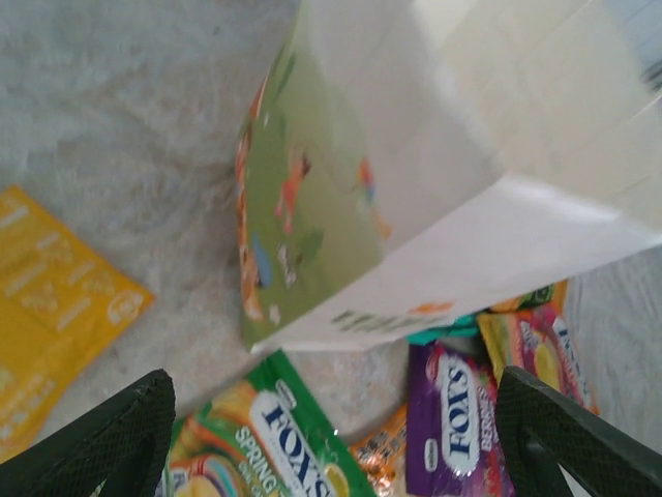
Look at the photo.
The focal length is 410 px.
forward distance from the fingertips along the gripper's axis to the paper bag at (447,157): 55 millimetres.
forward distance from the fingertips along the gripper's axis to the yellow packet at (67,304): 144 millimetres.
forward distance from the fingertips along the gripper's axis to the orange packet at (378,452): 141 millimetres.
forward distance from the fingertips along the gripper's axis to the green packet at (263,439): 120 millimetres.
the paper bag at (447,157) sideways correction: Right: 35 millimetres.
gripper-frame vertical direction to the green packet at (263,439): Down.
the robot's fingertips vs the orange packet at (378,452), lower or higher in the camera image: Higher.
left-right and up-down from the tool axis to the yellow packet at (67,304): Left: 172 millimetres, down: 78 millimetres.
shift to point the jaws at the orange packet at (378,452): Right: 36 millimetres, down: 218 millimetres.
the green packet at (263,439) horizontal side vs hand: Left.
